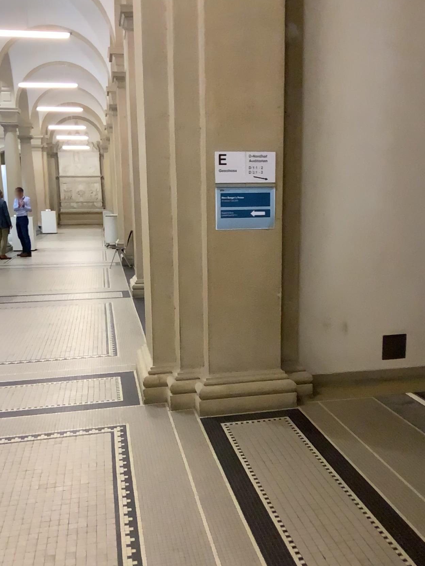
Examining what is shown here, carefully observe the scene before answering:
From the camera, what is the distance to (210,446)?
10.9ft

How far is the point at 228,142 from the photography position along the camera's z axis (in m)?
3.64

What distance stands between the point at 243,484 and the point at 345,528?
594 mm

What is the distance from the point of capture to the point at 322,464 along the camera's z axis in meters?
3.07

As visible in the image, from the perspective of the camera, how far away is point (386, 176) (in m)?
4.22

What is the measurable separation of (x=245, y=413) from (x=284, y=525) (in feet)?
4.32

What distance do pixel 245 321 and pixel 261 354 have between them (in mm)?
277

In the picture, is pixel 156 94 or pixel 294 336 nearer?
pixel 156 94

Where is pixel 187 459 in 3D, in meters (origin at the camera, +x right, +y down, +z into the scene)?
(-0.15, 1.03, 3.15)

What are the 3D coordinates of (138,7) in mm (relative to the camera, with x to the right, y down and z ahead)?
(-508, -1900, 3792)

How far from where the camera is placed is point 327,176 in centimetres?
412

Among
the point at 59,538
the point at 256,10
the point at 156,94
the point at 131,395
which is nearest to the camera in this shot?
the point at 59,538

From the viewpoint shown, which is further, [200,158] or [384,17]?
[384,17]

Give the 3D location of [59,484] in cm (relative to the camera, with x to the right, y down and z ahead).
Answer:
(-82, 108, 291)

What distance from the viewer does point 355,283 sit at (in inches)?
169

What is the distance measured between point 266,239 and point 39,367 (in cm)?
241

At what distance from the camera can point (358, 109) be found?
161 inches

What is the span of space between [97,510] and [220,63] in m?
2.77

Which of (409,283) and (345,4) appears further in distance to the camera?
(409,283)

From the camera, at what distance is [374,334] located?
14.4 ft

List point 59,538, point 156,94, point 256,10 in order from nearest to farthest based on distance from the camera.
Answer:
1. point 59,538
2. point 256,10
3. point 156,94

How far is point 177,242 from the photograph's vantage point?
393 cm

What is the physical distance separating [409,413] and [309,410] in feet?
2.25
